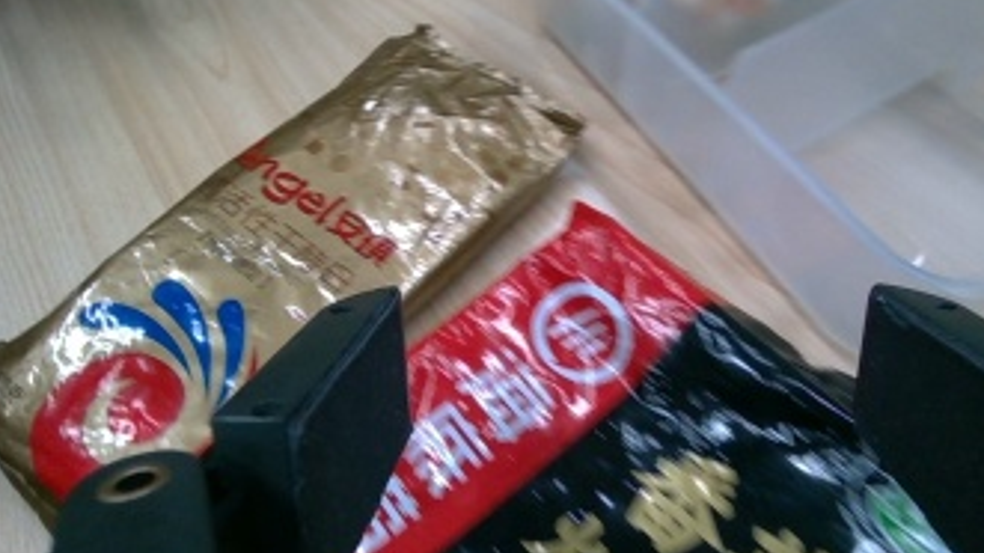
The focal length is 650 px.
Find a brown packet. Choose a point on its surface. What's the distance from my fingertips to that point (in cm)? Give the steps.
Where the fingertips would meet: at (626, 317), depth ≈ 11.2 cm
Brown packet: at (364, 197), depth ≈ 19.6 cm
Forward = object depth - fingertip depth = 19.6 - 11.2 = 8.4 cm
Right of the fingertips ≈ -7.3 cm
Down from the fingertips ≈ -3.1 cm
Straight-line distance = √(forward² + right² + down²) = √(8.4² + (-7.3)² + (-3.1)²) = 11.6 cm
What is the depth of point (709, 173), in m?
0.21
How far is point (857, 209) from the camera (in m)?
0.23
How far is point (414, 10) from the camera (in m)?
0.30
